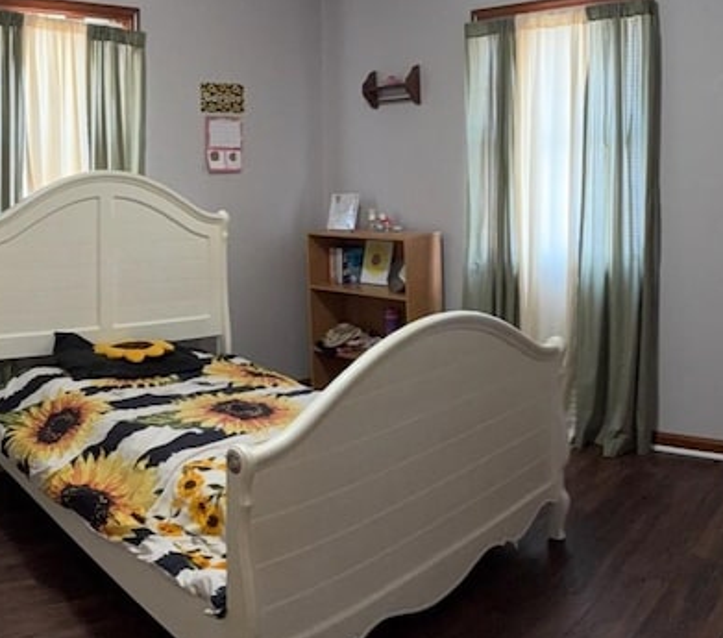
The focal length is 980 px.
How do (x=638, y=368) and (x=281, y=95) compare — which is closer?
(x=638, y=368)

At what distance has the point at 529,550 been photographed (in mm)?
3504

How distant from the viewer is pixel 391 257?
5368 mm

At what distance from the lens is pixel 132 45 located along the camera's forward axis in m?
4.92

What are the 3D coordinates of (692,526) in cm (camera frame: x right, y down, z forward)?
(125, 78, 370)

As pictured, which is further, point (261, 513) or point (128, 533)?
point (128, 533)

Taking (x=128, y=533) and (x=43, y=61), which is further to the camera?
(x=43, y=61)

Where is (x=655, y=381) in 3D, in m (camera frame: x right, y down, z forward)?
(1.39, 0.30, 4.61)

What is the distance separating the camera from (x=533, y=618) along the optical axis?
9.76 ft

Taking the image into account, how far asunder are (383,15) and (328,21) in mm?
453

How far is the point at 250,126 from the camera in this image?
555 centimetres

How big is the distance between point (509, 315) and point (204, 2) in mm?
2337

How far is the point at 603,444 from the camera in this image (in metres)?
4.66

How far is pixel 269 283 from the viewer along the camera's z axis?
5736mm

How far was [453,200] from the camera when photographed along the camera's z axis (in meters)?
5.28

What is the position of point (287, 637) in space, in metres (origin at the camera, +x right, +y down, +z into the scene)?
(-0.18, 0.76, 2.39)

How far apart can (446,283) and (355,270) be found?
0.55 meters

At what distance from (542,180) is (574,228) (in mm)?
304

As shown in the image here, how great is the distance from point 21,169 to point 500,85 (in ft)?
7.73

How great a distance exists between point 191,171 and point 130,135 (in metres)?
0.45

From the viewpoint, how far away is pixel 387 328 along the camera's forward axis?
5.48 m

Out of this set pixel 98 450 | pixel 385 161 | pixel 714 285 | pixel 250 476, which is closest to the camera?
pixel 250 476

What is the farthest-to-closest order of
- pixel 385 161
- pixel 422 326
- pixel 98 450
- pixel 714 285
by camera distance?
pixel 385 161 → pixel 714 285 → pixel 98 450 → pixel 422 326
